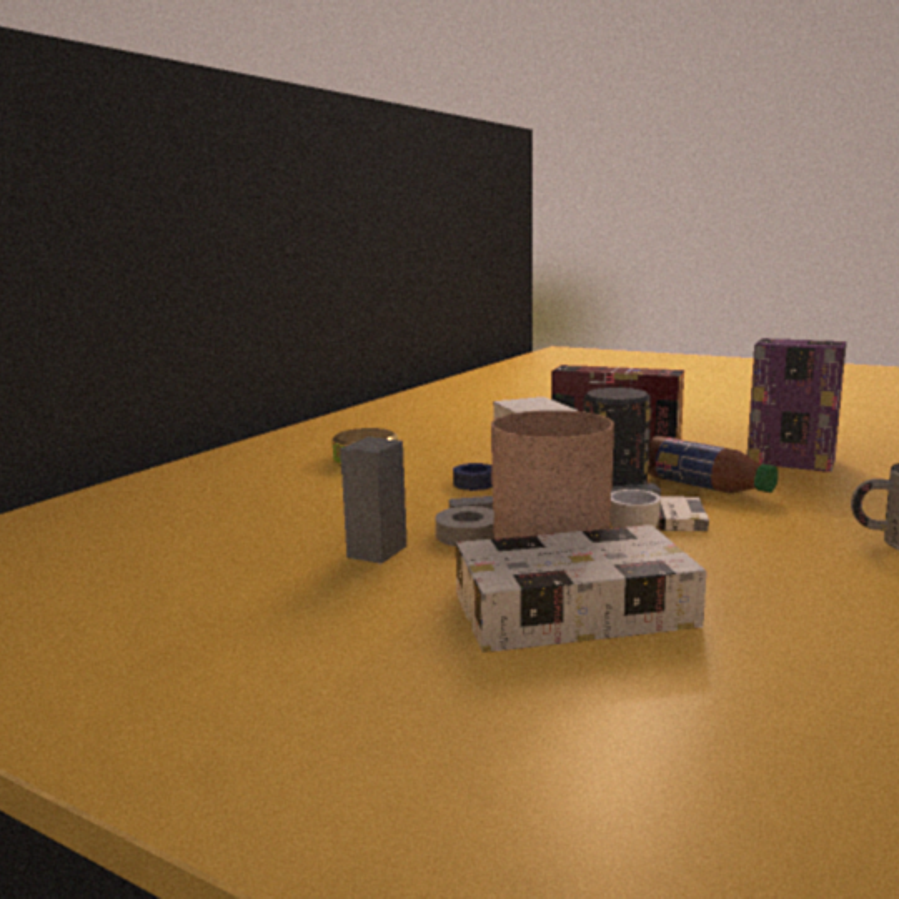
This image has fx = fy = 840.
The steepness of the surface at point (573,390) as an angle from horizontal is 90°.
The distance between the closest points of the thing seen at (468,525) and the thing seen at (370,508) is 3.3 cm.
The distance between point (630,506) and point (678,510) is 8.4 cm.
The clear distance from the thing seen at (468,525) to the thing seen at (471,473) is 11.1 cm.
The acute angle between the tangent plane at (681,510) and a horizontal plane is 1°.
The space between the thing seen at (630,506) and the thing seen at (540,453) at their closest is 2.6 cm.
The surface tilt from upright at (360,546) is 0°.
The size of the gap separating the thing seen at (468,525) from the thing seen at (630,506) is 10.5 cm.
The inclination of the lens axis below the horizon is 15°.
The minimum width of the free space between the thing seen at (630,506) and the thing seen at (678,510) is 0.6 cm.
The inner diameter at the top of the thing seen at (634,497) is 4.3 cm.
